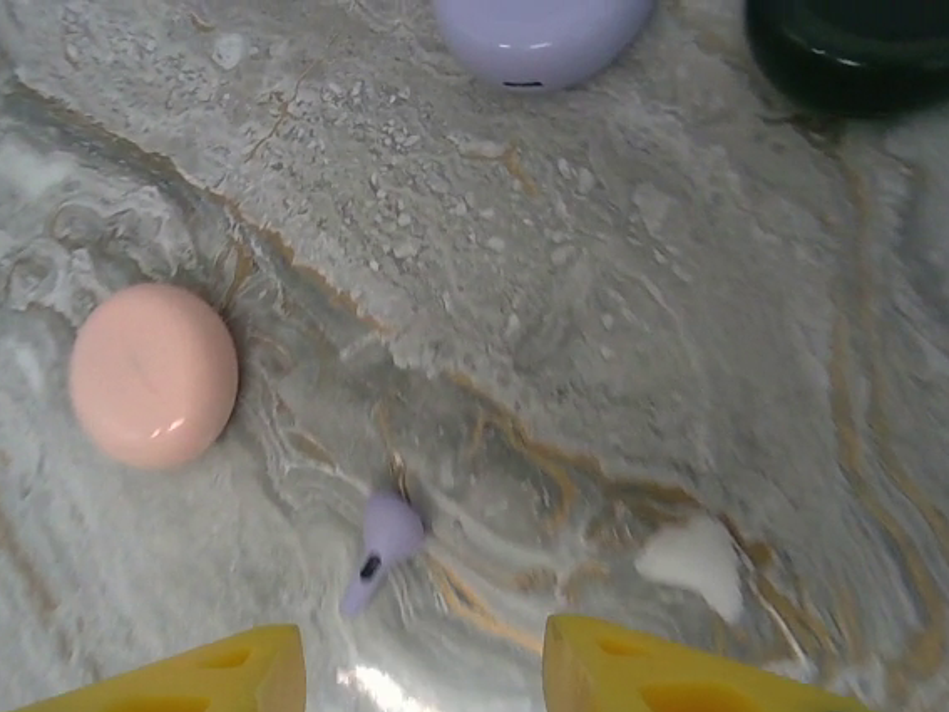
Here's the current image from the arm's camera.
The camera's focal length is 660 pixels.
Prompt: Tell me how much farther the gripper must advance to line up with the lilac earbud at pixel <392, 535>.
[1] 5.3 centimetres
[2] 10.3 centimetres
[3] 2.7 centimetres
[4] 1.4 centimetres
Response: [1] 5.3 centimetres

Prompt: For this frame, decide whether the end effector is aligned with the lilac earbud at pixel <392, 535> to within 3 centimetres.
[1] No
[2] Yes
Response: [2] Yes

